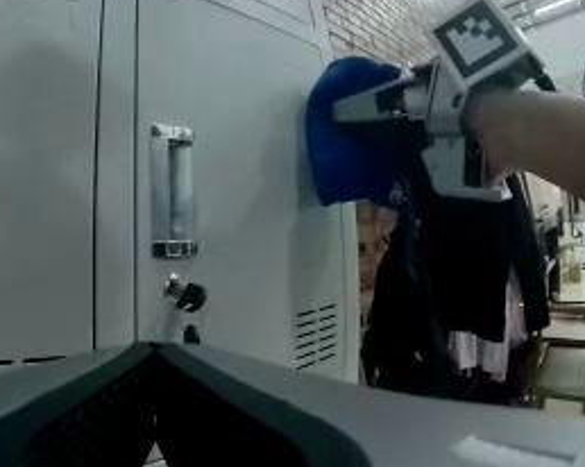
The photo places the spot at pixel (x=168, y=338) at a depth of two hundred forty-nine millimetres.
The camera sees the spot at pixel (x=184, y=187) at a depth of two hundred sixty-four millimetres.
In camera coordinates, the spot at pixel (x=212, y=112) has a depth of two hundred eighty-eight millimetres.
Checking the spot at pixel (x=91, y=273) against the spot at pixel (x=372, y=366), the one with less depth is the spot at pixel (x=91, y=273).
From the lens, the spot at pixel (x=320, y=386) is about eighty-nine millimetres away.
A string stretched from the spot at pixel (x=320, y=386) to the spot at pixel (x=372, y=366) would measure one thousand one hundred nine millimetres.
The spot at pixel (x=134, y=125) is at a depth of two hundred thirty-one millimetres.
